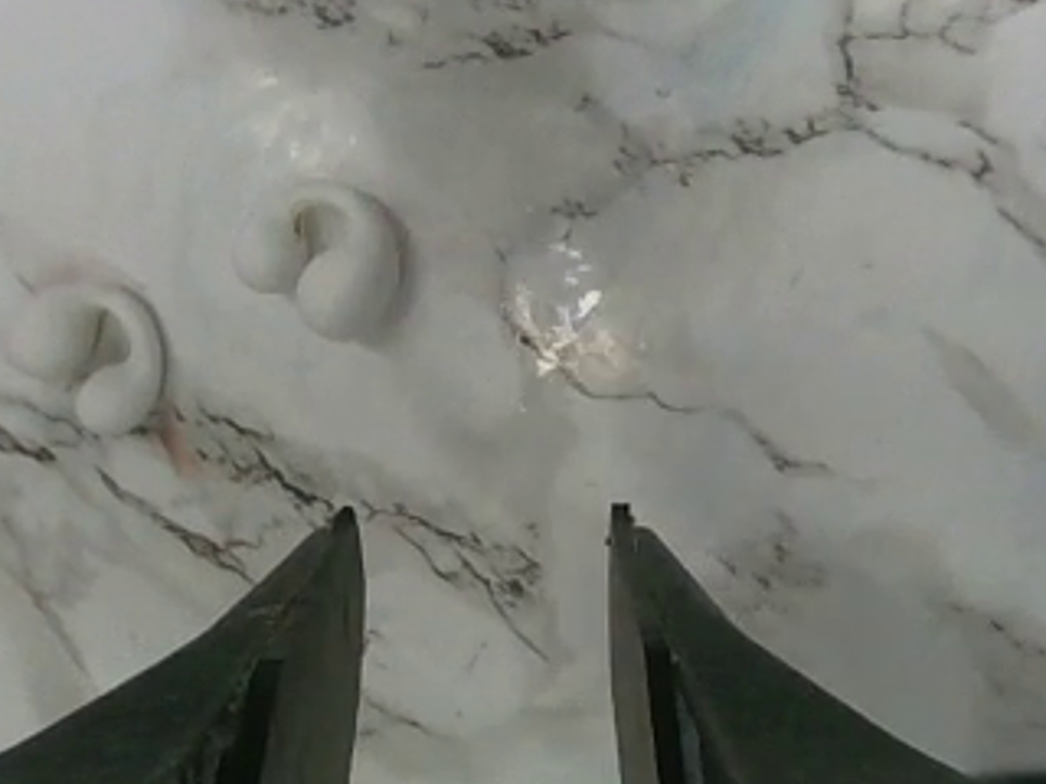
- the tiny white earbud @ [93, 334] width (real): 0.028 m
